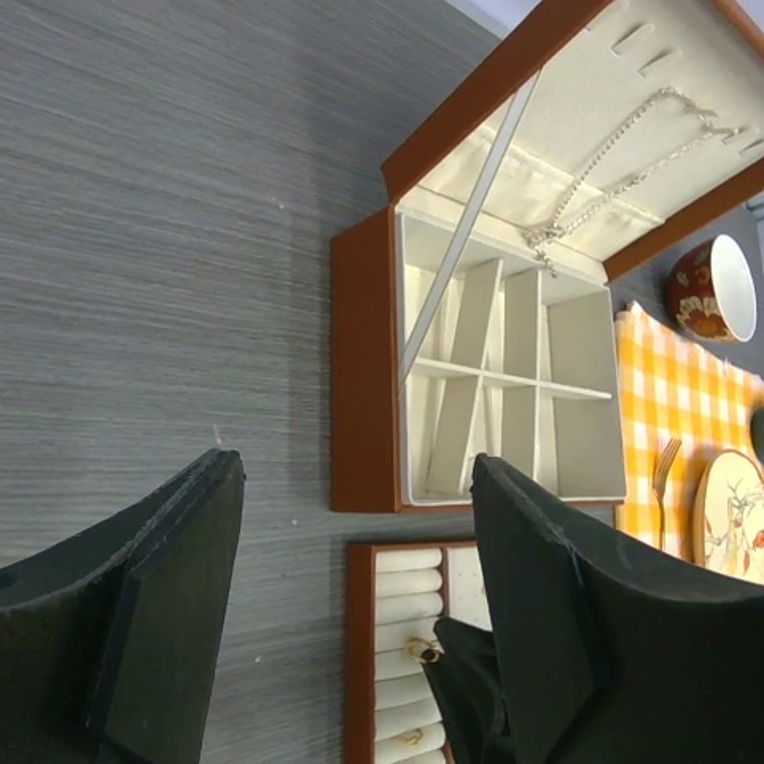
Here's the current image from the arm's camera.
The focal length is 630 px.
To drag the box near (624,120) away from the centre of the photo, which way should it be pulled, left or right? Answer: right
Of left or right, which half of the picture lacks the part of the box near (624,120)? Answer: left
